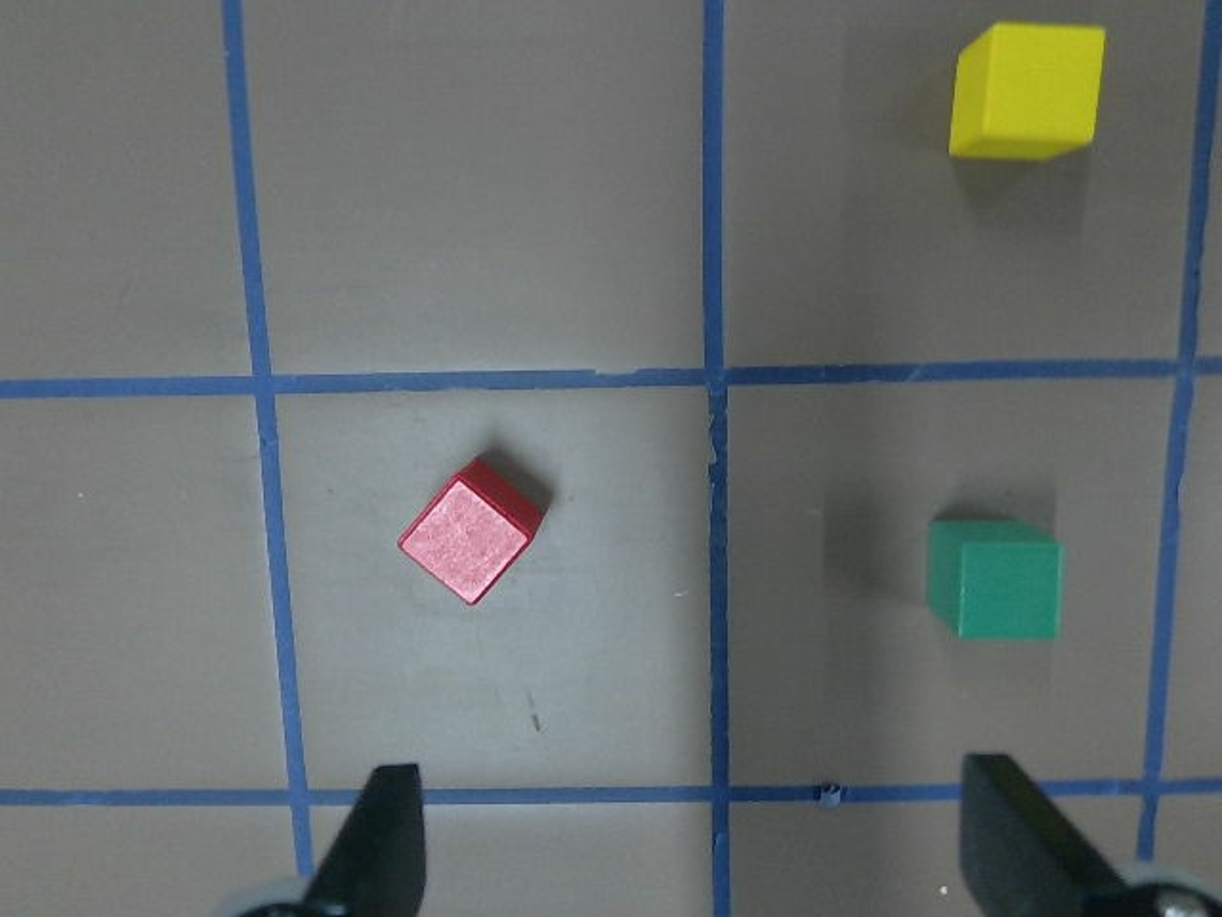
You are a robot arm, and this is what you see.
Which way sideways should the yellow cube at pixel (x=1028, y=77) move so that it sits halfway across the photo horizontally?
Left.
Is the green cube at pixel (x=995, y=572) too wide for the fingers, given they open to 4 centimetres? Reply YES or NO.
YES.
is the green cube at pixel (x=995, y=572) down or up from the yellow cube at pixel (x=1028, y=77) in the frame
Down.
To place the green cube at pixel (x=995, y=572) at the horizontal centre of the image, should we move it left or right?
Left.
